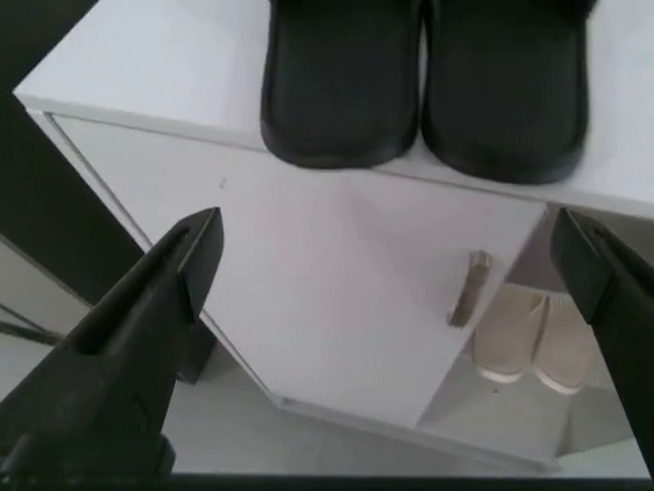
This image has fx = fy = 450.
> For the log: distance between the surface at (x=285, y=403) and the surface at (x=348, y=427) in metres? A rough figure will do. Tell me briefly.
I get 0.14 m.
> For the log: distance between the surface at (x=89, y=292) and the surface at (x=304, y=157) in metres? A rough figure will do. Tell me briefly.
I get 0.54 m.
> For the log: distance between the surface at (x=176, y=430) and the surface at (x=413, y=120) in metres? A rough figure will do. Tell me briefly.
I get 0.89 m.
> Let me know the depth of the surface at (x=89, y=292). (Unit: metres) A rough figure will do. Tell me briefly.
Its depth is about 0.66 m.
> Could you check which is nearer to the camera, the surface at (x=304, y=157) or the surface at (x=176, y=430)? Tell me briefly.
It's the surface at (x=304, y=157).
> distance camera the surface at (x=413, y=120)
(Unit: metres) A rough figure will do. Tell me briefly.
0.25 m, roughly.
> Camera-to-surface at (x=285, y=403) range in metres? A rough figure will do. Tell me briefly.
0.93 m or so.
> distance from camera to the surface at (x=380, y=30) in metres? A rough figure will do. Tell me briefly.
Close to 0.26 m.
